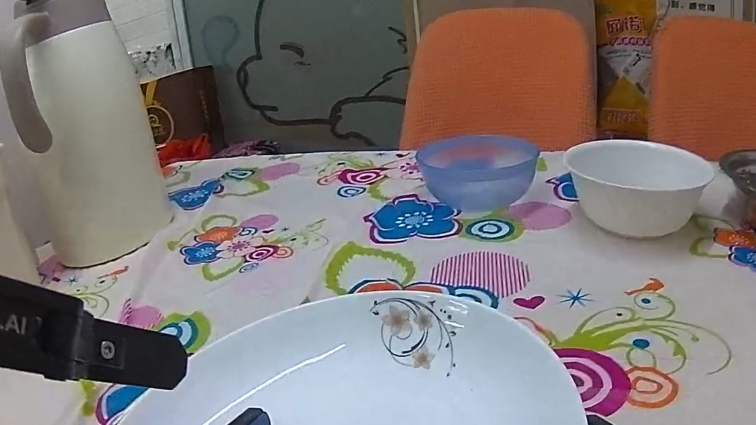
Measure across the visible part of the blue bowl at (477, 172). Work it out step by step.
Real size: about 8.6 cm
Opposite edges: (421, 174), (534, 174)
Size in the image = 534 - 421 = 113 px
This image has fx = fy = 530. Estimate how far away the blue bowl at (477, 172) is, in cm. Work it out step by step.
Distance from the camera = focal length * real size / size in the image = 530 * 8.6 / 113 = 40.3 cm
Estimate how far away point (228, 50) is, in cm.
156.0
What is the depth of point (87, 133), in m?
0.36
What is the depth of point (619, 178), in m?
0.41
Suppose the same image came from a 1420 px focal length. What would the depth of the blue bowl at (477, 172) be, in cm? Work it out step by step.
Distance from the camera = focal length * real size / size in the image = 1420 * 8.6 / 113 = 108.1 cm
